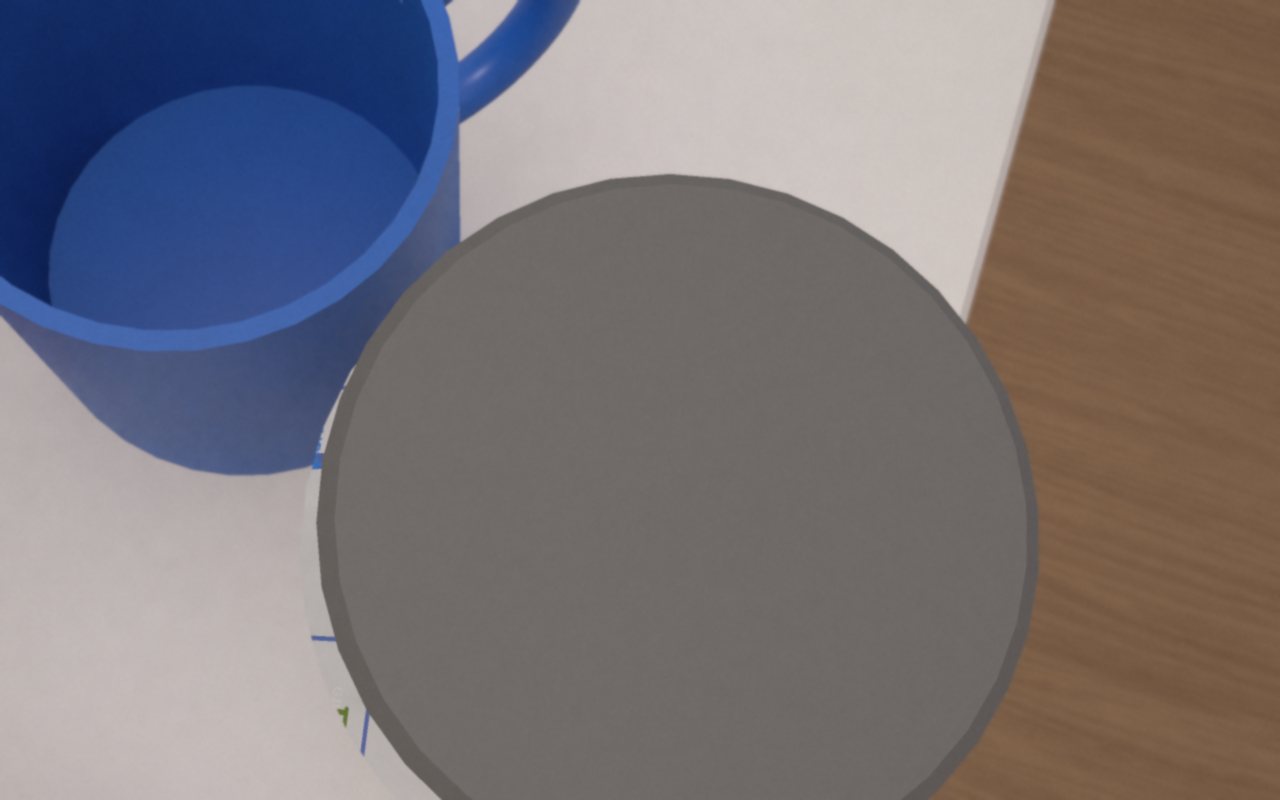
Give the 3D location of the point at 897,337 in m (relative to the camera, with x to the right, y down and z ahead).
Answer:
(0.028, -0.007, 0.179)

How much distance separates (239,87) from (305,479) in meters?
0.079

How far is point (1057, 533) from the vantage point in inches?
43.18

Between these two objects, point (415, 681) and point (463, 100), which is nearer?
point (415, 681)

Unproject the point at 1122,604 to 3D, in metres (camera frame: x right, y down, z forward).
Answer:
(0.318, 0.135, 1.089)

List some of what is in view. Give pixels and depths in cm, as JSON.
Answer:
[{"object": "jar", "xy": [669, 512], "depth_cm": 17.2}]

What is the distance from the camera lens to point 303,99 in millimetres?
326

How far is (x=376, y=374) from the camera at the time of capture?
0.173m

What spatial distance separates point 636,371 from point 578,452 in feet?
0.035

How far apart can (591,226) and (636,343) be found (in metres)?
0.014

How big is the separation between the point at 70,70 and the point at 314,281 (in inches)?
2.29

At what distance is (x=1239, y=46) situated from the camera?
3.936 feet

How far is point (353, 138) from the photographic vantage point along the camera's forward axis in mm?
325

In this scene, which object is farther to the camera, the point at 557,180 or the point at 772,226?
the point at 557,180

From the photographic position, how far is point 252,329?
9.03 inches

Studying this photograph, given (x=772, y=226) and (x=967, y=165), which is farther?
(x=967, y=165)

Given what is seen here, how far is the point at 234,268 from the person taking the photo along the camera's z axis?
1.038 ft

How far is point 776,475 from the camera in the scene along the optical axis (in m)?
0.174
